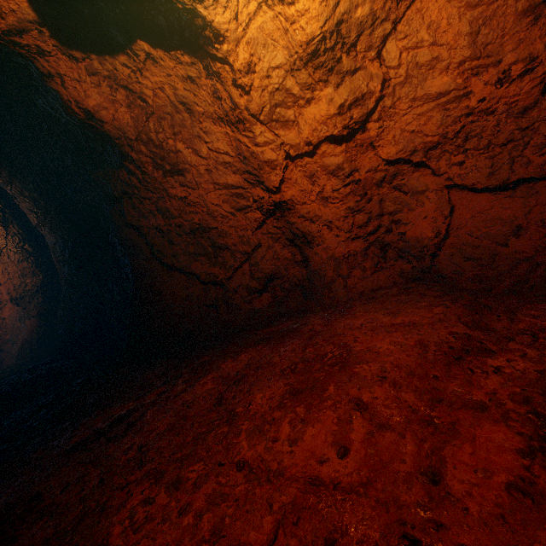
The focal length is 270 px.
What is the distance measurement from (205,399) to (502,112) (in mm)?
4412

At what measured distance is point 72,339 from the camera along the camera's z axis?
6.16m

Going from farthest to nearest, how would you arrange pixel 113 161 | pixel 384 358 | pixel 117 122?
pixel 113 161 → pixel 117 122 → pixel 384 358

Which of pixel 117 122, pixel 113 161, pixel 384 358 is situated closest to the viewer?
pixel 384 358

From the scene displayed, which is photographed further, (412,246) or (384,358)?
(412,246)

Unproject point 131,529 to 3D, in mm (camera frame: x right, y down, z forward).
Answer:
(-789, 1433, 1526)

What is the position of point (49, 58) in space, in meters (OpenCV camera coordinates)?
(-2.92, -2.80, 3.56)

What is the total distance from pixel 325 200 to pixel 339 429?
10.1 feet

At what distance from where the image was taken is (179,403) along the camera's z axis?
2629 millimetres

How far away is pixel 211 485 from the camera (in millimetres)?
1624

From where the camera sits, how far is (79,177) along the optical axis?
5.64 meters

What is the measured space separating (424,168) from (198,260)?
3793mm

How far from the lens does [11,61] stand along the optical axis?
3918mm

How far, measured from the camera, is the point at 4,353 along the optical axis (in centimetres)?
817

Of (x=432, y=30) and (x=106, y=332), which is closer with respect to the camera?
(x=432, y=30)

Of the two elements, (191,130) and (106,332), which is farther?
(106,332)

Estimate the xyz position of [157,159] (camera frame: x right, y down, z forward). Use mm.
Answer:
(-1917, -1875, 4527)

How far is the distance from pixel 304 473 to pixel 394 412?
0.70m

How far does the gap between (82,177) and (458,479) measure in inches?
280

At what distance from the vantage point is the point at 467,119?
3.19 m

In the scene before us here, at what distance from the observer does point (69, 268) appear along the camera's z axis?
21.1ft

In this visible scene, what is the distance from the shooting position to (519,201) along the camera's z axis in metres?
3.00

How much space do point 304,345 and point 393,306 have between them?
110 cm
